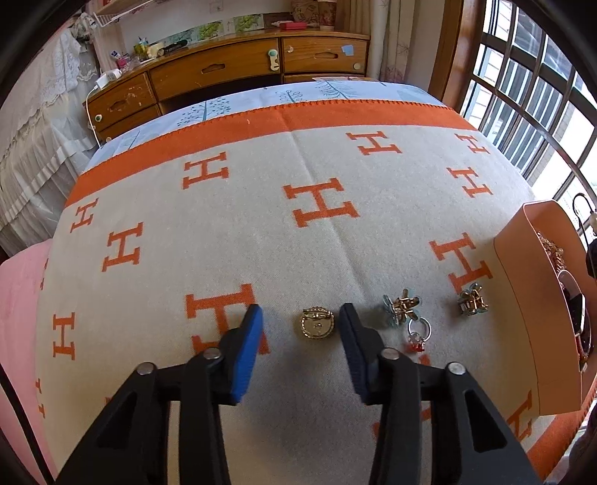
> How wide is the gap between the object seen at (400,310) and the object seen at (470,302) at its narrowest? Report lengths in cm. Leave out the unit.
3
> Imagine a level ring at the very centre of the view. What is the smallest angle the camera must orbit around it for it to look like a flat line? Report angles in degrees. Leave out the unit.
57
